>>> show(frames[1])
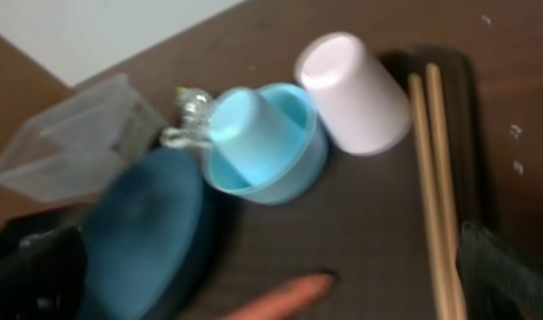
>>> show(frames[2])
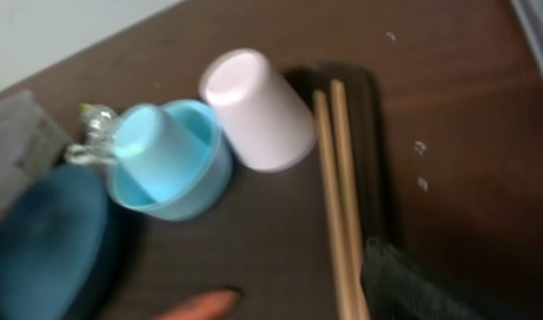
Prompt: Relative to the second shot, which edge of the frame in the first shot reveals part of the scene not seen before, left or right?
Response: left

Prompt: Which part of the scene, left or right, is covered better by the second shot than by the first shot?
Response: right

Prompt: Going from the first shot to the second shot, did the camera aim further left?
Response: no

